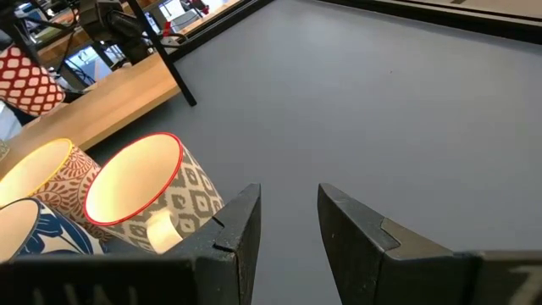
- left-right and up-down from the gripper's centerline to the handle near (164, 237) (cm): 8 to the left, 6 down
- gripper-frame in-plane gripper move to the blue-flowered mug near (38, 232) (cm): 20 to the left, 8 down
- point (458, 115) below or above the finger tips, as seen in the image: above
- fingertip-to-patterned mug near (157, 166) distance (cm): 15
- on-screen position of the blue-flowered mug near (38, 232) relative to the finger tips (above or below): below
